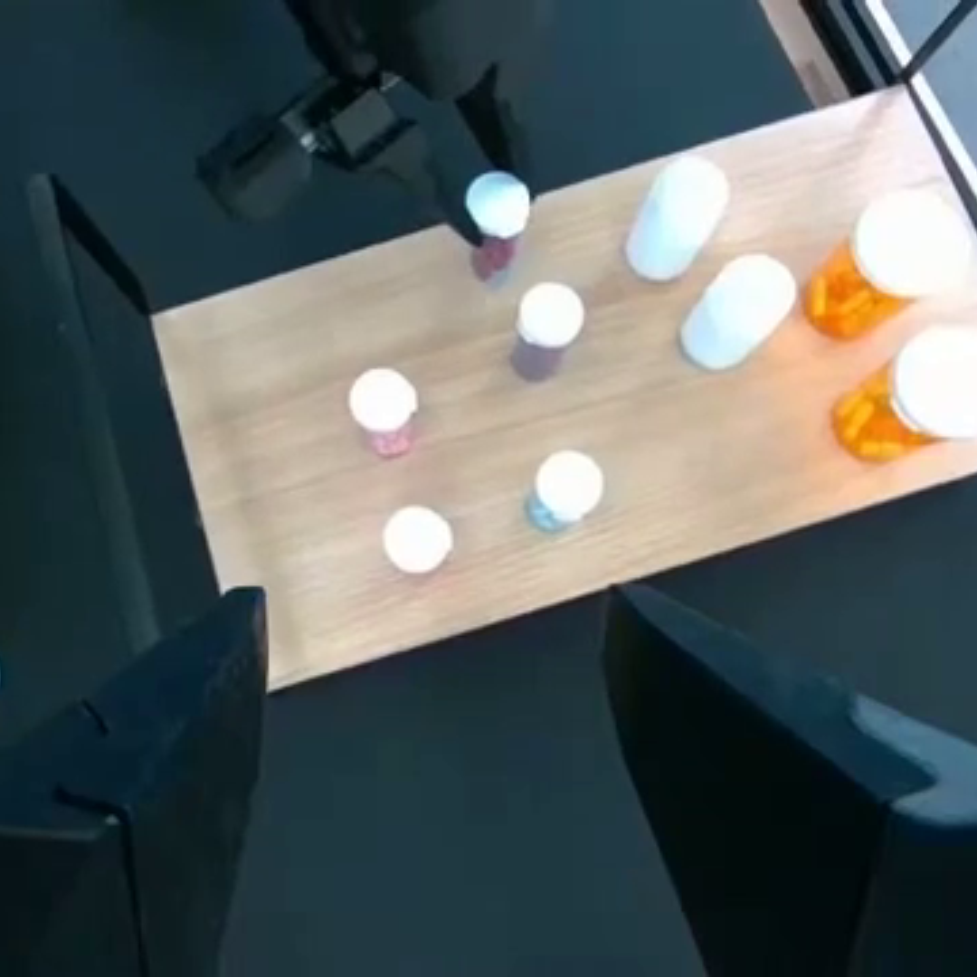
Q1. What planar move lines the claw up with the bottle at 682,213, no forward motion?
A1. Right 0.122m, then up 0.032m.

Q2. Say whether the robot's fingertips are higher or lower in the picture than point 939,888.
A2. Higher.

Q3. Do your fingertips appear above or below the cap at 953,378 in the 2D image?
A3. Below.

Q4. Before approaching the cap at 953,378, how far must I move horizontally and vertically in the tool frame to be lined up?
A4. Right 0.219m, then down 0.027m.

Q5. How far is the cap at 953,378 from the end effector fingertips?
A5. About 0.328m.

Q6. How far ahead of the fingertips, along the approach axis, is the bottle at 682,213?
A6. About 0.299m.

